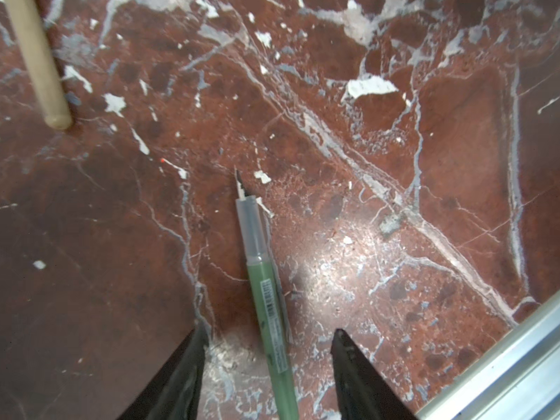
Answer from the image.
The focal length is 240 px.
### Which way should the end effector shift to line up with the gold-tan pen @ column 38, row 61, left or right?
Looks like left.

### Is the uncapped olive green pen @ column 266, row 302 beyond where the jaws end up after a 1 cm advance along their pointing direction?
yes

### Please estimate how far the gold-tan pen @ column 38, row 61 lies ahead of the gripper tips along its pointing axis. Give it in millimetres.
The gold-tan pen @ column 38, row 61: 64 mm.

